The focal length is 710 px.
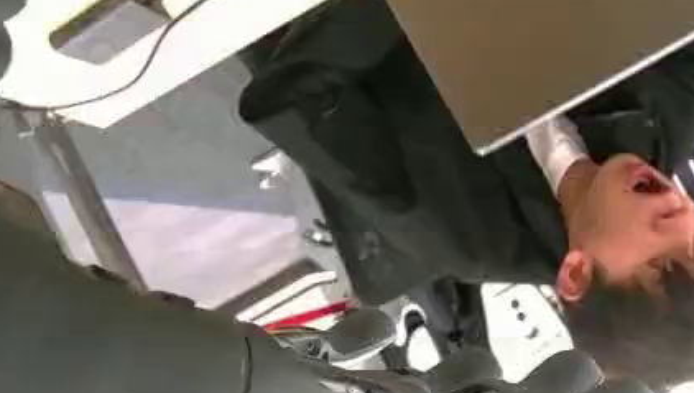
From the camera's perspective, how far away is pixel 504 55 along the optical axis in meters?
0.336

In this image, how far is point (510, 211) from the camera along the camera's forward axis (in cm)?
76.3

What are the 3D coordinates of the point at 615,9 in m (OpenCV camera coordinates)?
(0.129, -0.090, 0.323)

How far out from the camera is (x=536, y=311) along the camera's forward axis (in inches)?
77.01

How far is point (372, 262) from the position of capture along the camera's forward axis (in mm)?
1011

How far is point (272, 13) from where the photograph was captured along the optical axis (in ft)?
2.073

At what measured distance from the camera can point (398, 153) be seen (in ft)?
2.528

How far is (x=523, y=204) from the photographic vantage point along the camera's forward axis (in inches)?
29.75

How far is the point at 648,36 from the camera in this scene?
1.022 feet

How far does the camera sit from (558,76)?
12.66 inches
